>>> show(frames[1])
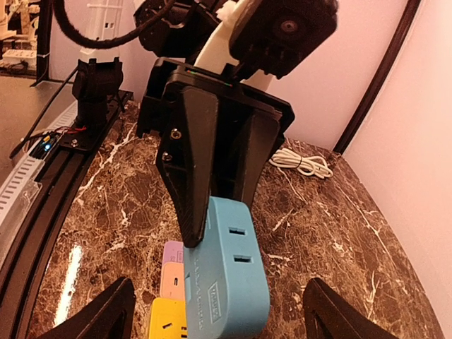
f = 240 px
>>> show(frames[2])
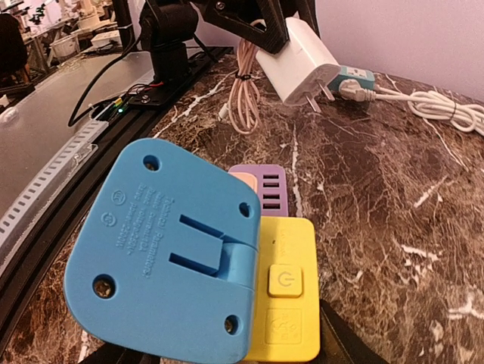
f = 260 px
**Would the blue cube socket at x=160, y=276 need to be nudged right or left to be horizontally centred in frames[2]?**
right

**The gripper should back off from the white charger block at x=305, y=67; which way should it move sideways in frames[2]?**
left

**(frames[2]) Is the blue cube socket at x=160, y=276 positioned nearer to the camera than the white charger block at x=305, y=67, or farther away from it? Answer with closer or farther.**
closer

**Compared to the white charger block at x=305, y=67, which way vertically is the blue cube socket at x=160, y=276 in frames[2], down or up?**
down

